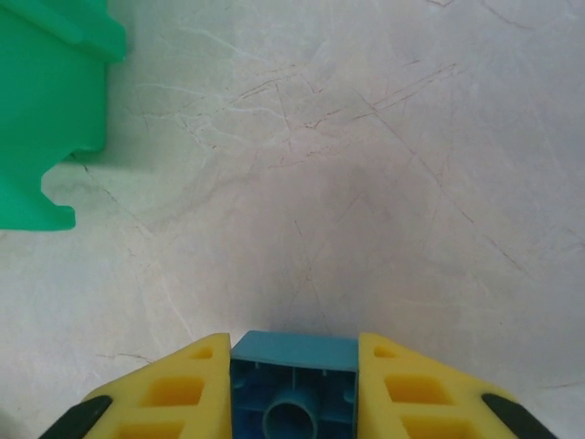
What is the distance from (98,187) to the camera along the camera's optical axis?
0.120 metres

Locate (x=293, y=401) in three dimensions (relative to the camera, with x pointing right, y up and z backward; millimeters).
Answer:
(1, -40, -80)

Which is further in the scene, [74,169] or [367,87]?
[74,169]

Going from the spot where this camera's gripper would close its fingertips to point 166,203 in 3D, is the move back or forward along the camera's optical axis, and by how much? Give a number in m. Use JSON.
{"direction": "forward", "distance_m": 0.022}

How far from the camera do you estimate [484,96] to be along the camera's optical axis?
9.3 cm

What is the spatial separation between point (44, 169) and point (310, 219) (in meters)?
0.070

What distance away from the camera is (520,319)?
0.307ft

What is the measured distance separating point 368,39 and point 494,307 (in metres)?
0.080

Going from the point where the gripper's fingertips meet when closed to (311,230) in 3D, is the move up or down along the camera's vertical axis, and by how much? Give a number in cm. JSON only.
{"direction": "up", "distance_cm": 3.2}

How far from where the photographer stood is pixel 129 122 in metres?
0.117

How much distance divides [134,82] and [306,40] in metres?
0.057

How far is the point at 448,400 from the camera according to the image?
63 millimetres

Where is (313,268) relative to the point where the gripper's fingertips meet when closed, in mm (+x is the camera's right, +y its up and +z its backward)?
(6, 21, -13)

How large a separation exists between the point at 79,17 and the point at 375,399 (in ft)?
0.363

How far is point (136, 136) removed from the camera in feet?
0.382

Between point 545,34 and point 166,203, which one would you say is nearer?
point 545,34

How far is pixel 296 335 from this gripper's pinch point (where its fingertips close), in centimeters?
0.8

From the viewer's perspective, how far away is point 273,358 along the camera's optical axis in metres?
0.083

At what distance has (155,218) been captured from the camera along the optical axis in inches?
4.57

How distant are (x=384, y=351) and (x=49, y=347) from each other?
0.119 metres

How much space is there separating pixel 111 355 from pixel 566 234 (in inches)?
5.57

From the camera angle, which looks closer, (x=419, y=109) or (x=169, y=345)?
(x=419, y=109)

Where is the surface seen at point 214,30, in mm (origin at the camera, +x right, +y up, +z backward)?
(-23, 58, -109)

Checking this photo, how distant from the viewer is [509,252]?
0.307 ft

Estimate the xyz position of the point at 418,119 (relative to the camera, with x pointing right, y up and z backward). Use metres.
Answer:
(0.035, 0.028, -0.097)
